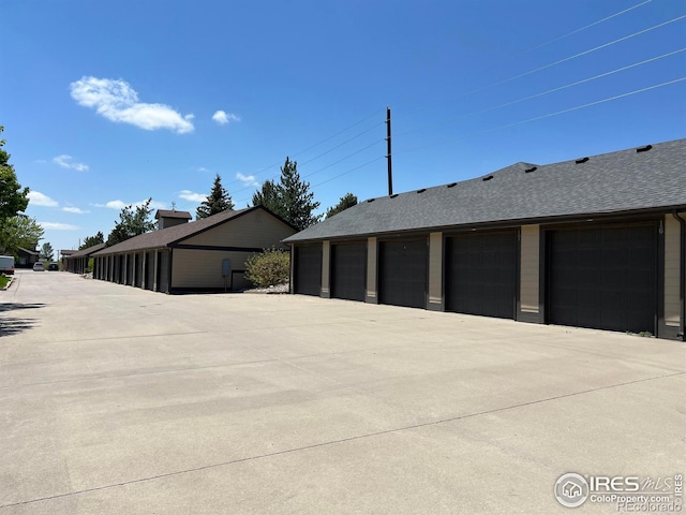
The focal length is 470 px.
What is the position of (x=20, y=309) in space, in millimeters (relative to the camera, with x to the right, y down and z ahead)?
(-11155, 1800, 16281)

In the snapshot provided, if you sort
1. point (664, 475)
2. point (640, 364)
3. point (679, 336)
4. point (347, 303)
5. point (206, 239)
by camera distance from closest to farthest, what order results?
1. point (664, 475)
2. point (640, 364)
3. point (679, 336)
4. point (347, 303)
5. point (206, 239)

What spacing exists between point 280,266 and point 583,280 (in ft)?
62.7

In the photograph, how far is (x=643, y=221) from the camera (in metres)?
11.3

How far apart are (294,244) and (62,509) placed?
2388 cm

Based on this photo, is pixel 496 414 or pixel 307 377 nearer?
pixel 496 414

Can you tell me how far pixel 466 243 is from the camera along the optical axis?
53.2 ft

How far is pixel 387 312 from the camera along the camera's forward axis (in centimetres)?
1642

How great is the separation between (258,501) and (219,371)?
403cm

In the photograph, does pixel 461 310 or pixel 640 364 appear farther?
pixel 461 310

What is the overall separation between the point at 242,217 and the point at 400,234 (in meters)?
15.3

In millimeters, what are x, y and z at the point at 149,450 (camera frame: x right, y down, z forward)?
(-1620, 1611, 3936)

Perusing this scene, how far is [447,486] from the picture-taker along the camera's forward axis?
3.34 meters

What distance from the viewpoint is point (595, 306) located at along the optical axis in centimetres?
1233

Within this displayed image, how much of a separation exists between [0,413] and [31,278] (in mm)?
54666

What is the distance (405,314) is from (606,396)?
1005cm

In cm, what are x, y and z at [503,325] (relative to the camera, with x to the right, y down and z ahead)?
(443, 188, 1299)

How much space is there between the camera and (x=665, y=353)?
882 cm

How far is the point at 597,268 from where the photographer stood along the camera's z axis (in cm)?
1230

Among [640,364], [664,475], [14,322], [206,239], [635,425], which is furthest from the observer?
[206,239]

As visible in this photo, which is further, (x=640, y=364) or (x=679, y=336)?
(x=679, y=336)

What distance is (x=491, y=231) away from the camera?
50.1ft

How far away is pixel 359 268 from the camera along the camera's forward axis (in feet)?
70.7
